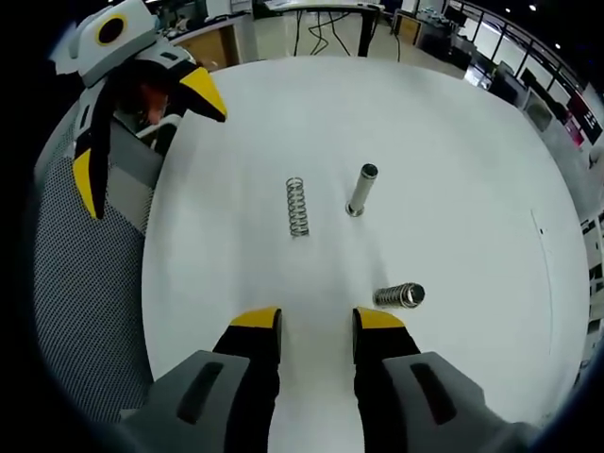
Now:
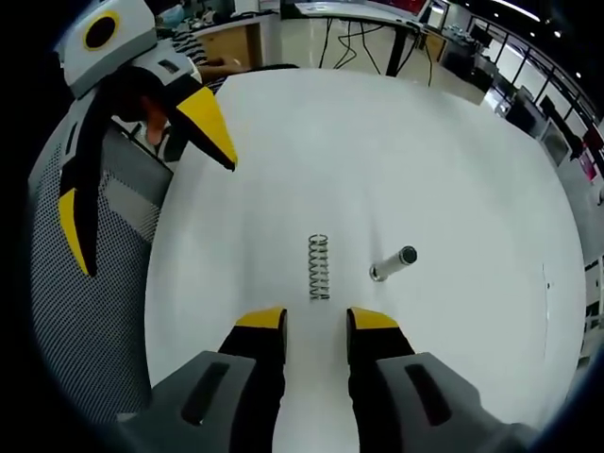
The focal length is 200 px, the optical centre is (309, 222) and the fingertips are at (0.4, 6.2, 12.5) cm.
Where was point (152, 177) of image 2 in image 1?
[146, 163]
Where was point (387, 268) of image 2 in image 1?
[359, 196]
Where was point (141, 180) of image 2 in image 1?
[137, 165]
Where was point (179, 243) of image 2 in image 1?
[173, 230]
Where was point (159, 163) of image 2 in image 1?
[151, 152]
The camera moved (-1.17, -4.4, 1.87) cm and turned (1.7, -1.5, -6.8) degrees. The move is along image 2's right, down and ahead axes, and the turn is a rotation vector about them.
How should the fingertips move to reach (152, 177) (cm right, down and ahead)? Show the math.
Match in image 1: (146, 163)
Lens distortion: too large to triangulate
Depth by eye ≈ 18.1 cm
Right of the camera ≈ -18.9 cm
Down from the camera ≈ -5.4 cm
Offset = (right, down, depth) - fingertips = (-18.9, -5.4, 18.1) - (0.4, 6.2, 12.5) = (-19.3, -11.6, 5.6) cm
Is that point where the fingertips would close? no
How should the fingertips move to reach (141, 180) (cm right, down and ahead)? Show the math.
Match in image 1: (137, 165)
Lens distortion: too large to triangulate
Depth by eye ≈ 16.8 cm
Right of the camera ≈ -19.7 cm
Down from the camera ≈ -4.9 cm
Offset = (right, down, depth) - fingertips = (-19.7, -4.9, 16.8) - (0.4, 6.2, 12.5) = (-20.1, -11.1, 4.3) cm
Is that point where the fingertips would close? no
